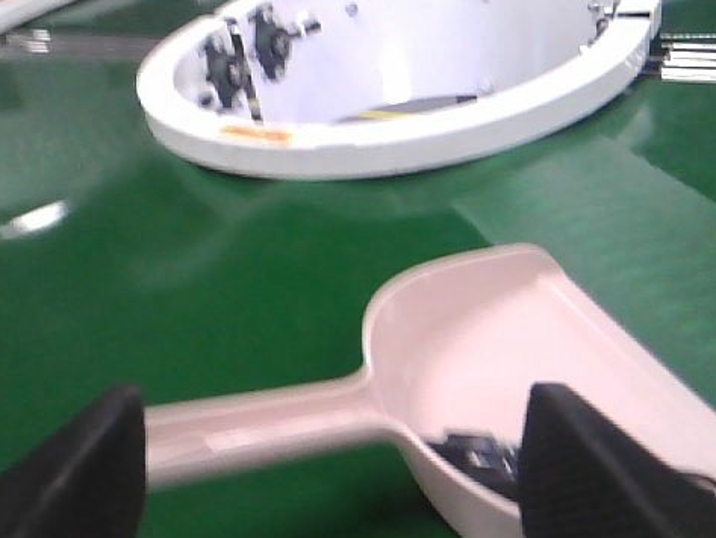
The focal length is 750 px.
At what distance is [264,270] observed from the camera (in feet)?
1.830

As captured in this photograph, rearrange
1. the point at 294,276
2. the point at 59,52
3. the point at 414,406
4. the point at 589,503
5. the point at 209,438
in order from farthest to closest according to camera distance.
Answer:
the point at 59,52 > the point at 294,276 > the point at 414,406 > the point at 209,438 > the point at 589,503

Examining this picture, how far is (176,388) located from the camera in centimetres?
46.7

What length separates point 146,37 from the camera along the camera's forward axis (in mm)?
1126

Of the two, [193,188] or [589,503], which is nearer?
[589,503]

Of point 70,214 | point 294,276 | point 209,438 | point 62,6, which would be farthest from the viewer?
point 62,6

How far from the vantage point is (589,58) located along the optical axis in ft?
2.251

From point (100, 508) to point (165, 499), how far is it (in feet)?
1.031

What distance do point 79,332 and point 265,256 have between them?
14.4 cm

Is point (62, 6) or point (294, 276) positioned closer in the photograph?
point (294, 276)

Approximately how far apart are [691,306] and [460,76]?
29.23 inches

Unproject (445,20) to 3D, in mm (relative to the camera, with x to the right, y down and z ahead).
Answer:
(132, -376, 1126)

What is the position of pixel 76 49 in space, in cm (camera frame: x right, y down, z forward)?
(-42.7, -33.3, 112.0)

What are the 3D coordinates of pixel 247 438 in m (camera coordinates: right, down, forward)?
(-0.047, 0.072, 0.318)

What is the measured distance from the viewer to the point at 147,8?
1264 mm

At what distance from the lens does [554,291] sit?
0.484 meters

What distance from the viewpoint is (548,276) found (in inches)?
19.35

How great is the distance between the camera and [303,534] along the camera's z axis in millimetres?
368

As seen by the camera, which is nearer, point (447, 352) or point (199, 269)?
point (447, 352)

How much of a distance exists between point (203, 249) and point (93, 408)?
0.487 m

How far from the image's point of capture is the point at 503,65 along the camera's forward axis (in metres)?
1.100

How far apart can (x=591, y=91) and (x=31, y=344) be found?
19.78 inches

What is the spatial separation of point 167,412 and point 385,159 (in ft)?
0.948
